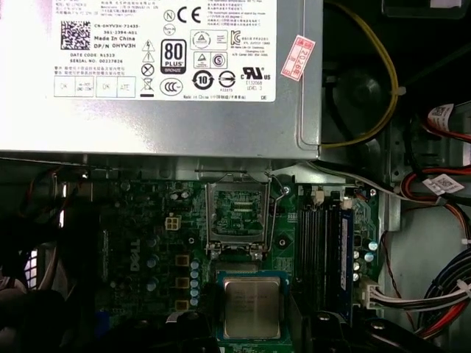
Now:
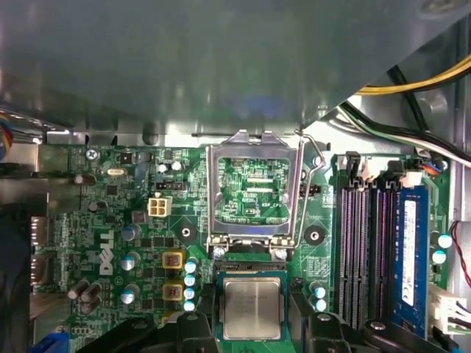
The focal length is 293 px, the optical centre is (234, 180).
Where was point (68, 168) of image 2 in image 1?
[108, 194]
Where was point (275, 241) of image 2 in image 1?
[254, 246]
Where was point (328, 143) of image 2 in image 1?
[293, 175]
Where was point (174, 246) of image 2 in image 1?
[183, 250]
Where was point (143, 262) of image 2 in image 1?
[161, 262]
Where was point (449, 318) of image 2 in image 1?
[370, 299]
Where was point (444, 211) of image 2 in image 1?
[375, 224]
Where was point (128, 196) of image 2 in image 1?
[150, 215]
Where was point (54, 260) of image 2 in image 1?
[98, 260]
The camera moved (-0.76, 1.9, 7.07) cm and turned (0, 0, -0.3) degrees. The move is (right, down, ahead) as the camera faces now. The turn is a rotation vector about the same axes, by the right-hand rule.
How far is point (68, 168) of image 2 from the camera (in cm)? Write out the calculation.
Match in image 1: (108, 194)
Lens distortion: small
Corrected for the turn = (108, 194) rotated by (0, 0, 0.3) degrees = (108, 193)
Parallax in x = 108 − 68 = 40 px
Pixels from centre = 108 − 234 = -126 px
Depth = (focal length × move right − pixels from centre × move ahead) / parallax = (293 × (-0.76) − (-126) × 7.07) / 40 = (-222.68 − (-890.82)) / 40 = 668.14 / 40 = 16.7 cm
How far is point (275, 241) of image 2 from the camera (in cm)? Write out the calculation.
Match in image 1: (254, 246)
Lens distortion: small
Corrected for the turn = (254, 246) rotated by (0, 0, 0.3) degrees = (254, 246)
Parallax in x = 254 − 275 = -21 px
Pixels from centre = 254 − 234 = 20 px
Depth = (focal length × move right − pixels from centre × move ahead) / parallax = (293 × (-0.76) − 20 × 7.07) / (-21) = (-222.68 − 141.4) / (-21) = -364.08 / (-21) = 17.3 cm
